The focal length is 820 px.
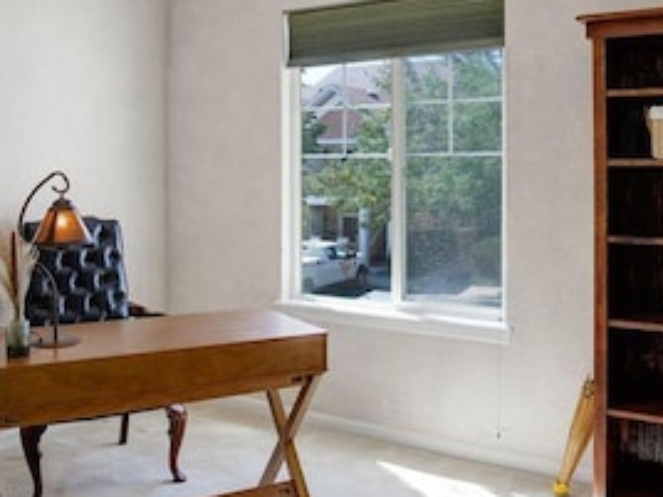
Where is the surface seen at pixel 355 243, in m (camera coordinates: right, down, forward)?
(0.11, -0.03, 4.03)

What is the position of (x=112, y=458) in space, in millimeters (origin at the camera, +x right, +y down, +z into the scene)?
(-942, 893, 3584)

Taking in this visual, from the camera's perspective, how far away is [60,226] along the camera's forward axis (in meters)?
2.45

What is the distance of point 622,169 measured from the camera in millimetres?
3110

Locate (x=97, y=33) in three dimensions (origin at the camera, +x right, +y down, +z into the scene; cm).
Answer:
(-117, -108, 401)

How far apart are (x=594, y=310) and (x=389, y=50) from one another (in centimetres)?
150

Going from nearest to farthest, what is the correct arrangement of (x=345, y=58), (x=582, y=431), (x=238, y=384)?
(x=238, y=384) < (x=582, y=431) < (x=345, y=58)

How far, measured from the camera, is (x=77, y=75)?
3936 mm

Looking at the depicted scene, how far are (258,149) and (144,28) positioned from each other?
92 centimetres

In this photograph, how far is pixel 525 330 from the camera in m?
3.41

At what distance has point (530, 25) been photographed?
3.28 meters

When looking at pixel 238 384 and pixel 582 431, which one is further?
pixel 582 431

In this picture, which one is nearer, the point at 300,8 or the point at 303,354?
the point at 303,354

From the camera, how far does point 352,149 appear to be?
396 cm

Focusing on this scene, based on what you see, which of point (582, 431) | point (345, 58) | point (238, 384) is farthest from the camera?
point (345, 58)

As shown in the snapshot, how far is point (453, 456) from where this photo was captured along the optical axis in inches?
142

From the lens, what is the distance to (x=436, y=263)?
3781 mm

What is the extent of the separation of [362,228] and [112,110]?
1.41 metres

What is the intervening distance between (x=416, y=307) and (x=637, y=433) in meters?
1.09

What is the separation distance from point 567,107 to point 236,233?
5.96 feet

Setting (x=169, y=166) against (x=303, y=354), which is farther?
(x=169, y=166)

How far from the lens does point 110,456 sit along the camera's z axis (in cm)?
361

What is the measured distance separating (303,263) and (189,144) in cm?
90
